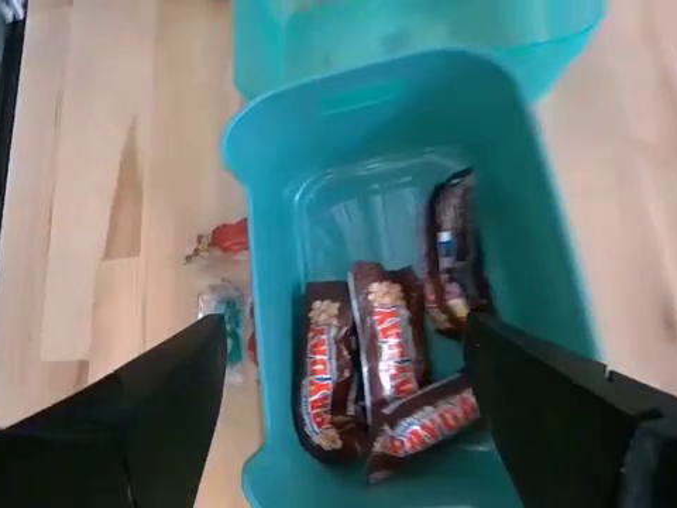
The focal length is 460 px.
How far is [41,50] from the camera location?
38.7 centimetres

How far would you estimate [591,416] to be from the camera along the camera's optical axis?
0.067 m

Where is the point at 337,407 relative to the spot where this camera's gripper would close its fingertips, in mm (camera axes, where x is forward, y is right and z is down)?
(124, -4, 59)

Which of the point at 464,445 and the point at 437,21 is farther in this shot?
the point at 437,21

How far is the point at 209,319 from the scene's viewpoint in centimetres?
9.9

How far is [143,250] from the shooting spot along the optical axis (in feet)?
1.039

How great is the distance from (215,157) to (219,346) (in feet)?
0.827

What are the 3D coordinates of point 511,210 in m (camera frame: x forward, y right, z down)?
(0.230, 0.084, -0.021)

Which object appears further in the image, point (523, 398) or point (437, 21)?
point (437, 21)

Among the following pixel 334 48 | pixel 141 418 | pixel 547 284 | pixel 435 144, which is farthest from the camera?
pixel 334 48

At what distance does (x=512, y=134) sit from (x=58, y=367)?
1.063 ft

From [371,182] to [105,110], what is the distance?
230mm

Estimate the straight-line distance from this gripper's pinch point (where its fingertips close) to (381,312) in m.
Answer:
0.134

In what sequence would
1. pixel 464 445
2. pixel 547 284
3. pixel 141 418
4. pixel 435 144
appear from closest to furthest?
pixel 141 418 → pixel 547 284 → pixel 464 445 → pixel 435 144

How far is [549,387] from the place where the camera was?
76 millimetres

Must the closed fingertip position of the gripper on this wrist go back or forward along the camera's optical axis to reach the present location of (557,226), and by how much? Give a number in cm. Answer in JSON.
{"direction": "forward", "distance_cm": 7.8}

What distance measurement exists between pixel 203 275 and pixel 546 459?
0.842ft

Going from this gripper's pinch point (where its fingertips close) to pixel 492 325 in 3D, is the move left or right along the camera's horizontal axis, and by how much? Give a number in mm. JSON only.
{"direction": "right", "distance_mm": 29}

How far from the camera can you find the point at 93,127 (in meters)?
0.353

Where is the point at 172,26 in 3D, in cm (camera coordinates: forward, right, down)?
(35.8, -13.4, -18.4)

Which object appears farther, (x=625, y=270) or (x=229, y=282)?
(x=229, y=282)

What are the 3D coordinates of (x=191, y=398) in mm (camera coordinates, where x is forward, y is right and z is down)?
(80, -26, 26)

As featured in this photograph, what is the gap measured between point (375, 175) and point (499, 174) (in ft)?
0.256

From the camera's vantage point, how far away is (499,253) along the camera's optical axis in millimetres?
250

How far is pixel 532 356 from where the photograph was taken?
82 mm

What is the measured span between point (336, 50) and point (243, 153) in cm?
13.1

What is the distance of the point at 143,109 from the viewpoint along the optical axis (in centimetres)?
34.6
